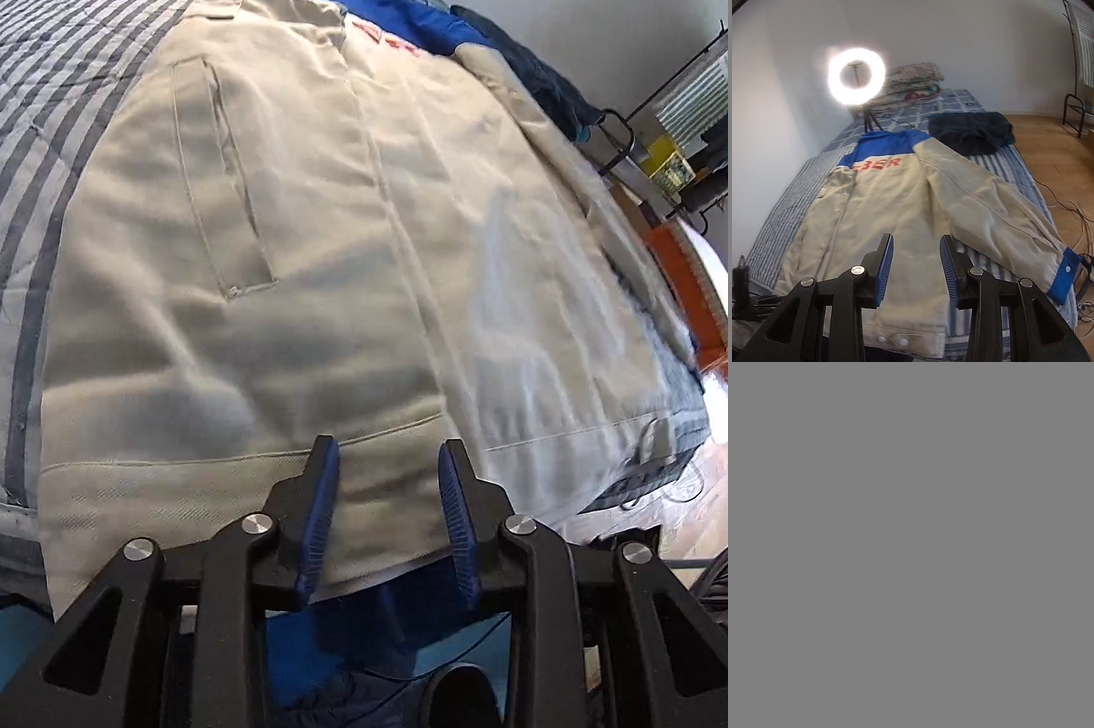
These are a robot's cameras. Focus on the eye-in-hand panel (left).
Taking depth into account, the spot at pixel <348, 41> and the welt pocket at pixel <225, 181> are 30 cm apart.
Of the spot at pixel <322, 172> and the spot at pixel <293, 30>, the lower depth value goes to the spot at pixel <322, 172>.
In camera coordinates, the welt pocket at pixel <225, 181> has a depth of 15 cm.
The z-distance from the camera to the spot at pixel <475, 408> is 17 cm.
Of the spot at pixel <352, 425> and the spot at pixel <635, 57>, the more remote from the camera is the spot at pixel <635, 57>.
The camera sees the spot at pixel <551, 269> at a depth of 27 cm.
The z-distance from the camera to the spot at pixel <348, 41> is 31 cm.
